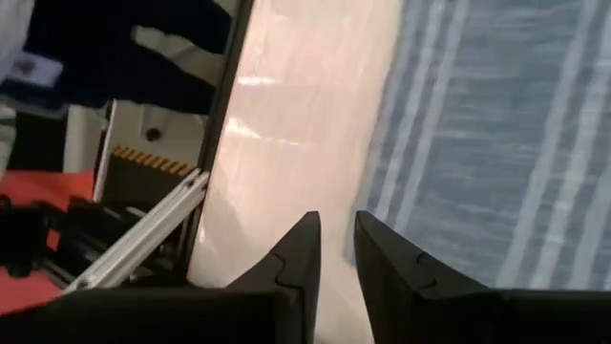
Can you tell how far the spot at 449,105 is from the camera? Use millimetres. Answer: That's 220 mm.
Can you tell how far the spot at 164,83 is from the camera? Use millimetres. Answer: That's 804 mm.
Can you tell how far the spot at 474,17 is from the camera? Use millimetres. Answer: That's 217 mm.
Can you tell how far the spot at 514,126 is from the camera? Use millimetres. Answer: That's 201 mm.
